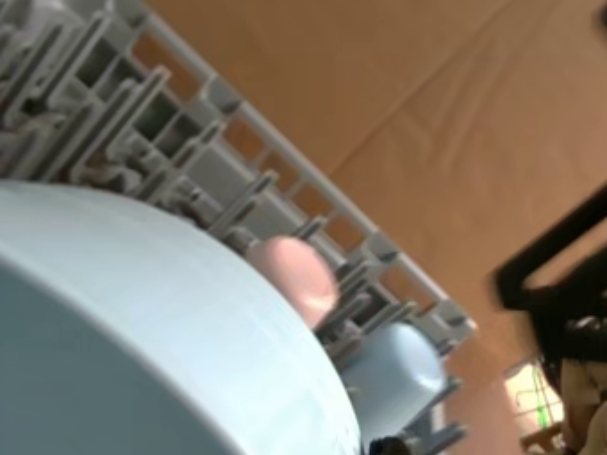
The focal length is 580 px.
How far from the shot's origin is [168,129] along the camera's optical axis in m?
0.51

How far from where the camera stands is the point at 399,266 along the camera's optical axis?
0.55 meters

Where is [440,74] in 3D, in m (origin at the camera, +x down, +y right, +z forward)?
(-0.186, 0.167, 0.702)

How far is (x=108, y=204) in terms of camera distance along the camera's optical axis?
0.10 metres

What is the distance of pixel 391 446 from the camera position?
8.4cm

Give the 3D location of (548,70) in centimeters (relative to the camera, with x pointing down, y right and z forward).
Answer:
(-18.9, 29.5, 67.8)

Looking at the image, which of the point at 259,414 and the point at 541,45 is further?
the point at 541,45

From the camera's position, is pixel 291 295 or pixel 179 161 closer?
pixel 291 295

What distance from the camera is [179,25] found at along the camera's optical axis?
723mm

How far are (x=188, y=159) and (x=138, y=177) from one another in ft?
0.15

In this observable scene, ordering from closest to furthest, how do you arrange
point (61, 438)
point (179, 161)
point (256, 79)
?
point (61, 438) → point (179, 161) → point (256, 79)

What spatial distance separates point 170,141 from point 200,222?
7.4cm

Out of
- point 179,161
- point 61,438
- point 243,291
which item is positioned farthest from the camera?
point 179,161

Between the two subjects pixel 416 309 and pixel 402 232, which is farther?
pixel 402 232

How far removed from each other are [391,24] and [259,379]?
0.67 metres

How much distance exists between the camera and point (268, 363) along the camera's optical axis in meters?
0.09

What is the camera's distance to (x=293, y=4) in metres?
0.69

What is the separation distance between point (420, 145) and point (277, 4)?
24.1 centimetres

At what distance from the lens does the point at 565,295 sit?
0.502 ft

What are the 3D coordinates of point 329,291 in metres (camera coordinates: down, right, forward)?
(0.040, 0.017, 0.357)

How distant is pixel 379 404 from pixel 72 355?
11.46 inches

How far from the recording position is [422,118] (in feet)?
2.39

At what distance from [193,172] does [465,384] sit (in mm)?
439
